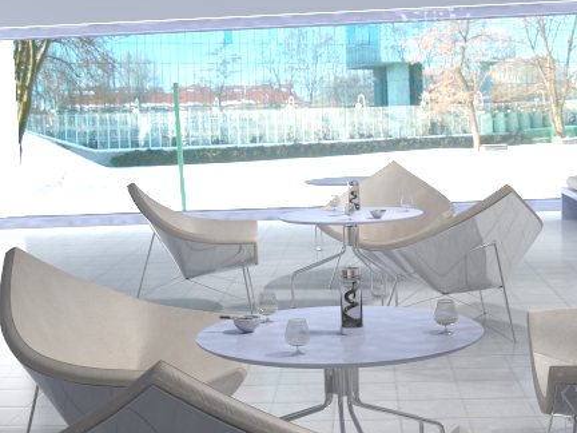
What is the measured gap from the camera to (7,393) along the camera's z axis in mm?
5045

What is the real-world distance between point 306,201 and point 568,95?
310cm

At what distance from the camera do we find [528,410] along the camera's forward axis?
4.47 metres

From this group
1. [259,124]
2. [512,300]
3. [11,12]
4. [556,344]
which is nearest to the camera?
[556,344]

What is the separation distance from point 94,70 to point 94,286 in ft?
31.5

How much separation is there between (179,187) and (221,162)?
556 mm

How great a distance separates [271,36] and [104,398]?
10.1 meters

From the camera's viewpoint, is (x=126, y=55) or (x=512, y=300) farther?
(x=126, y=55)

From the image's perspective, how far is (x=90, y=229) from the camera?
1159 cm

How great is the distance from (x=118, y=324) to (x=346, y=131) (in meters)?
9.36

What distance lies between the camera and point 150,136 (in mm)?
13387

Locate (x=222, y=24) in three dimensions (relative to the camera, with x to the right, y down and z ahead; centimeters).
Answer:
(-65, -187, 1158)

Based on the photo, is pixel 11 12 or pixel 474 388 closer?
pixel 474 388

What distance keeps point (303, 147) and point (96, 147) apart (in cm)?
236

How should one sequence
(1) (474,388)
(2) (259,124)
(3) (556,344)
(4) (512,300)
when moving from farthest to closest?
(2) (259,124), (4) (512,300), (1) (474,388), (3) (556,344)

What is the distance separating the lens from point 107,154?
13442 mm

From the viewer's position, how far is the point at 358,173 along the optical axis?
13.3 meters

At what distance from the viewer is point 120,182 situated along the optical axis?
13.5 metres

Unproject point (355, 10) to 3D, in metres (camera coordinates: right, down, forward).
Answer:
(0.64, -1.97, 11.35)

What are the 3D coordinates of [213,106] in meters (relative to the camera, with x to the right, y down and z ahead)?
(-0.85, -1.24, 13.31)

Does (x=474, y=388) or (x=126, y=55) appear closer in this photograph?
(x=474, y=388)

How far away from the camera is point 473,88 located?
13.1 m

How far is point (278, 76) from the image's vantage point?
1324 centimetres
